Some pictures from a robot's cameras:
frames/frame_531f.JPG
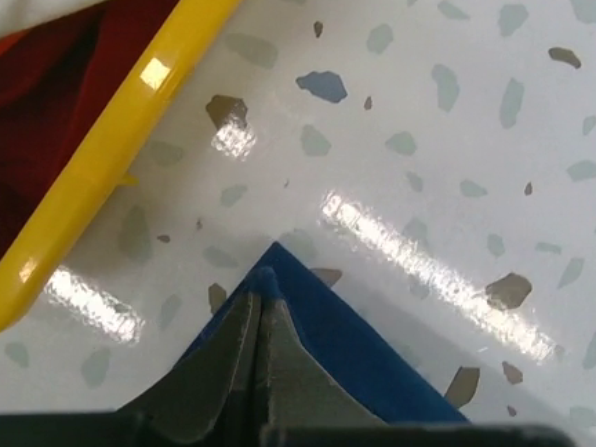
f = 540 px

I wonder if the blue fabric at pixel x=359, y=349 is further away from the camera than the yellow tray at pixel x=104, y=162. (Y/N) Y
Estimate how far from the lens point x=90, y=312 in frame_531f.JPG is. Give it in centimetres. 20.8
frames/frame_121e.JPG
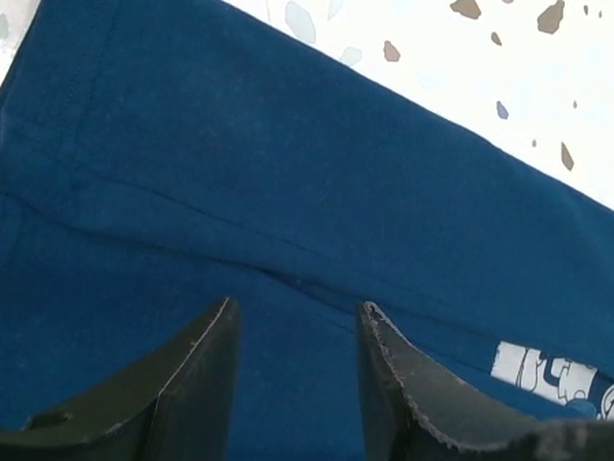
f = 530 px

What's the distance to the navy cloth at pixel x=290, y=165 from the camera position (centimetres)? 24.0
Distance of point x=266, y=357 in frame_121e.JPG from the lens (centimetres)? 24.1
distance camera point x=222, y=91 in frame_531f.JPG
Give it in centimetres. 20.7
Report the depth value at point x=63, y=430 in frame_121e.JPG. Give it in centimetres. 6.5
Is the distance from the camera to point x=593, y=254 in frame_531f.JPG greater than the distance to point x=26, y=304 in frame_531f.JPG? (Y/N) Y
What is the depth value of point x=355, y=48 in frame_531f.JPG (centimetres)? 20.9
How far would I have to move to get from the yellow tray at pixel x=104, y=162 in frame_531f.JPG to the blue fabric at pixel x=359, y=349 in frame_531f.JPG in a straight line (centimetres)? 11.4
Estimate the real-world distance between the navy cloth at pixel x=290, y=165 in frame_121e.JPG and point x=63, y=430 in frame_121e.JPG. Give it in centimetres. 18.4
